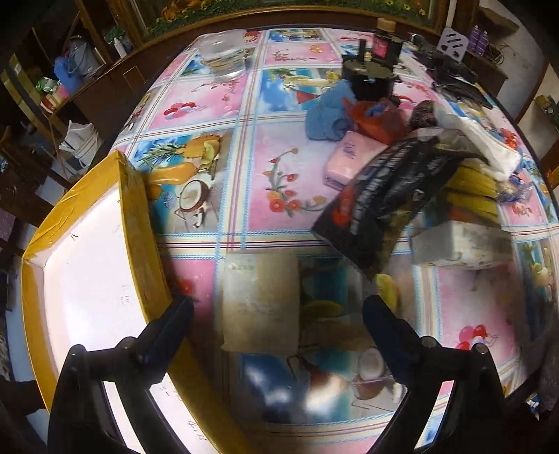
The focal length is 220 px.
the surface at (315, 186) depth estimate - 6.8 in
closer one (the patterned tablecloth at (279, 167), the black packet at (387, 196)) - The black packet
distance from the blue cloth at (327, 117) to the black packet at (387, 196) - 3.8 in
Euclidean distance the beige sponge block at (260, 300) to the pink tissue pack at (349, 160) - 4.6 in
